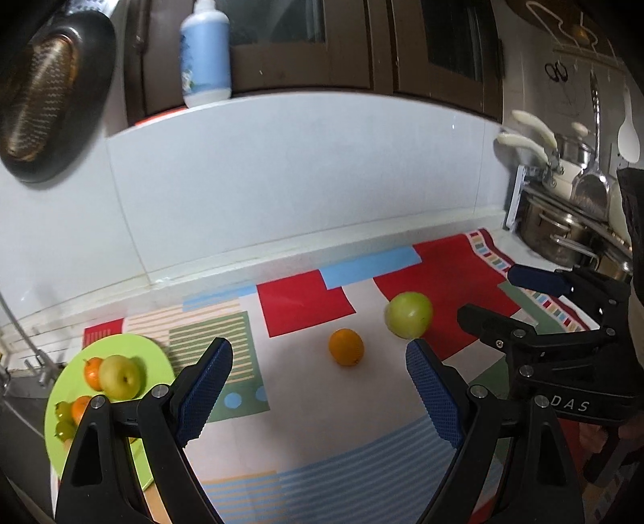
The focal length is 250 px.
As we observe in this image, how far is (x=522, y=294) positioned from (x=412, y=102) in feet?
1.081

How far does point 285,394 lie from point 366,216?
0.863ft

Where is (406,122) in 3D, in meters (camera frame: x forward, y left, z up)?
(0.286, -0.123, 0.214)

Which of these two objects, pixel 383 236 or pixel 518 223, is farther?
pixel 518 223

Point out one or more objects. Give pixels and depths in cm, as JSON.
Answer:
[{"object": "lime green plate", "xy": [153, 354], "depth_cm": 21.7}, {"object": "orange", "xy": [345, 346], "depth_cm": 22.1}, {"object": "yellow-green apple", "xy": [120, 375], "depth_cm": 16.6}, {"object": "green apple", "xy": [408, 314], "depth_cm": 23.2}]

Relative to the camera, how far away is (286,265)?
328mm

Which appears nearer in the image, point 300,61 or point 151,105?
point 151,105

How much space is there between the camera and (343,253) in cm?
34.9

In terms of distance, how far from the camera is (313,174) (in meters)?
0.291

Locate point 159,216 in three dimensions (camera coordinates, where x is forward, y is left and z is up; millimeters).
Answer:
(246, 192, 69)

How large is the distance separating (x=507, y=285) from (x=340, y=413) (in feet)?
1.043

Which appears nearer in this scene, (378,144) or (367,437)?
(367,437)

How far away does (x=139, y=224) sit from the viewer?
0.240 metres

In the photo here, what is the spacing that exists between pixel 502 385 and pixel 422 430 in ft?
0.339

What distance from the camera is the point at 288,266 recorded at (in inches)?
12.93

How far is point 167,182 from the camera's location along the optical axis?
23.0cm

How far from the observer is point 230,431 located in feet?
0.567

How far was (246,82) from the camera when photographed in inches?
9.76
